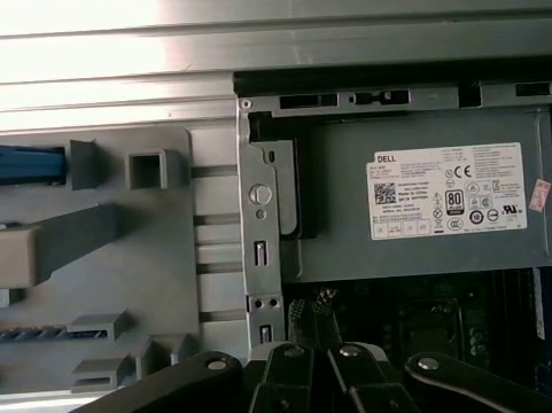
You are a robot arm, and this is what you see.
Input: How wide is the white sticker at 443,189, for grasping purposes (meters)? Roughly is fine.
Output: 0.04 metres
Input: Roughly how long would you say the white sticker at 443,189 is (meters)? Roughly is fine.
Output: 0.08 metres
Input: What's the depth to the white sticker at 443,189 (meters)? Roughly is fine.
Output: 0.22 metres
